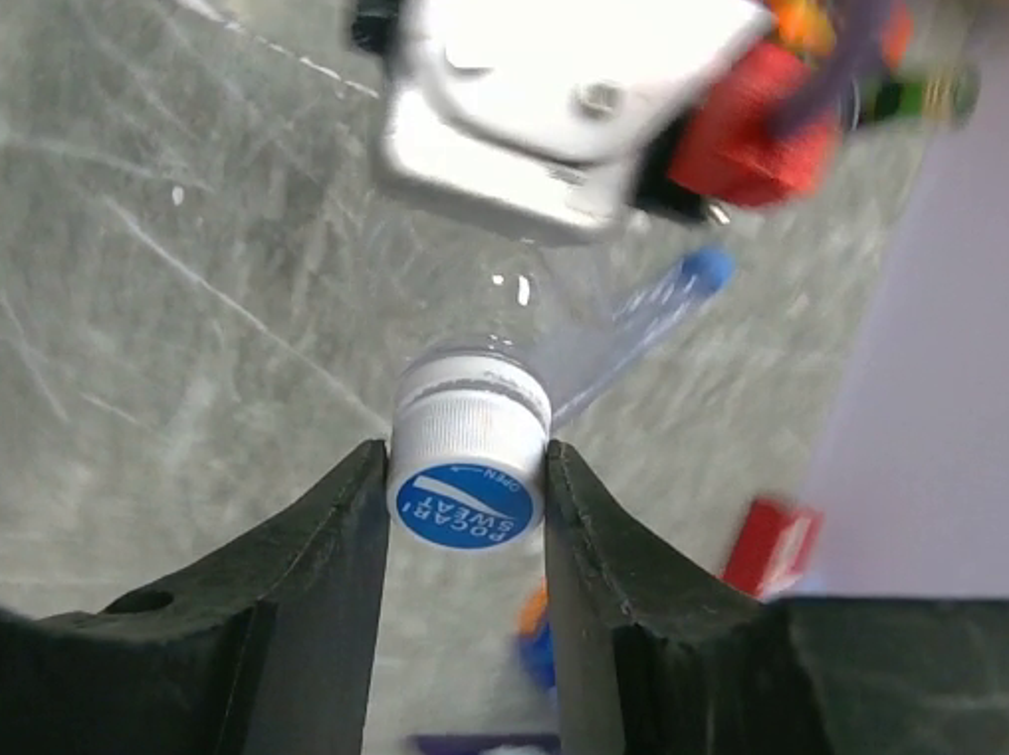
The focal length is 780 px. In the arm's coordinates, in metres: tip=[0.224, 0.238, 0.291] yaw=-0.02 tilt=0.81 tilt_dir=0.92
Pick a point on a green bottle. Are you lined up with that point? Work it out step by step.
Green bottle: at (942, 96)
Spot straight below the gripper: (464, 460)
Error right in the image ≈ 0.319 m
Error up in the image ≈ 0.086 m
Image right, in the arm's axes = (cos(yaw), sin(yaw)) = (cos(-0.02), sin(-0.02)) = (1.000, -0.020)
Image up, in the arm's axes = (-sin(yaw), cos(yaw)) = (0.020, 1.000)
Move = error right × image right + error up × image up = 0.319 × (1.000, -0.020) + 0.086 × (0.020, 1.000) = (0.321, 0.080) m
Goal = tip + move = (0.224, 0.238) + (0.321, 0.080) = (0.545, 0.318) m
Distance to move = √(0.321² + 0.080²) = 0.331 m
Lined up (within 0.02 m)? 0.331 ≥ 0.02, so no
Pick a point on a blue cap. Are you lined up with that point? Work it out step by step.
Blue cap: at (708, 264)
Spot straight below the gripper: (464, 460)
Error right in the image ≈ 0.334 m
Error up in the image ≈ -0.012 m (as if seen from straight overhead; perspective puts the point's pixel above the landing spot)
Image right, in the arm's axes = (cos(yaw), sin(yaw)) = (cos(-0.02), sin(-0.02)) = (1.000, -0.020)
Image up, in the arm's axes = (-sin(yaw), cos(yaw)) = (0.020, 1.000)
Move = error right × image right + error up × image up = 0.334 × (1.000, -0.020) + (-0.012) × (0.020, 1.000) = (0.334, -0.019) m
Goal = tip + move = (0.224, 0.238) + (0.334, -0.019) = (0.558, 0.219) m
Distance to move = √(0.334² + (-0.019)²) = 0.335 m
Lined up (within 0.02 m)? 0.335 ≥ 0.02, so no
